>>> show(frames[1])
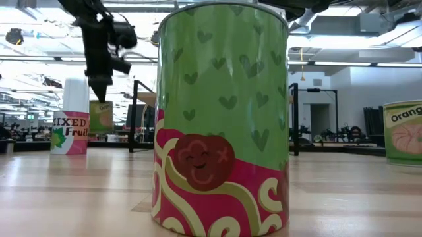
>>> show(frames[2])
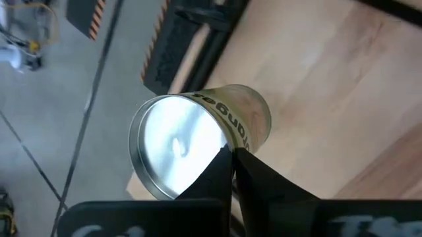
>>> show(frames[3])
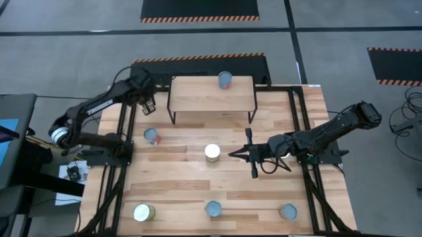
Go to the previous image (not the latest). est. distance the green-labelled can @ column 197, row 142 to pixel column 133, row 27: 169.9 cm
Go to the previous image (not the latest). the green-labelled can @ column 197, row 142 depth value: 12.3 cm
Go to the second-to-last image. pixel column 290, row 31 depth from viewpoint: 22.3 cm
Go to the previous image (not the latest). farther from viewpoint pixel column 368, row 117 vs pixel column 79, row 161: Pixel column 79, row 161
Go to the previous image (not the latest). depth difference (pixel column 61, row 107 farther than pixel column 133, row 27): 65.3 cm
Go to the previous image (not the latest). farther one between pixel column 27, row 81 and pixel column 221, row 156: Pixel column 27, row 81
